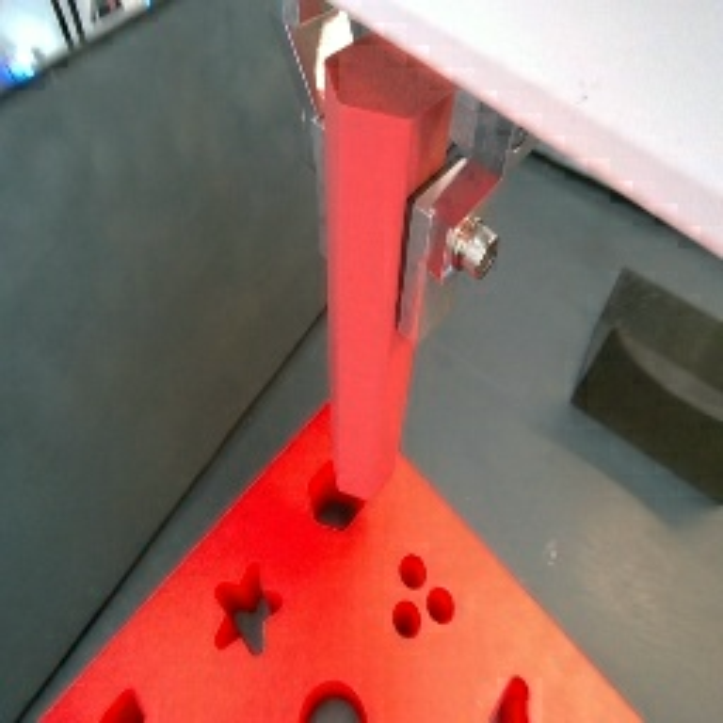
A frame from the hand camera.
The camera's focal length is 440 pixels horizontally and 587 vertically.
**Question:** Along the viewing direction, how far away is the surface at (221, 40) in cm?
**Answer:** 34.0 cm

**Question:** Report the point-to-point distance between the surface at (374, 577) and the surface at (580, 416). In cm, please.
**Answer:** 21.5 cm

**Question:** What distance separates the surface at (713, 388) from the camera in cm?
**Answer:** 37.0 cm

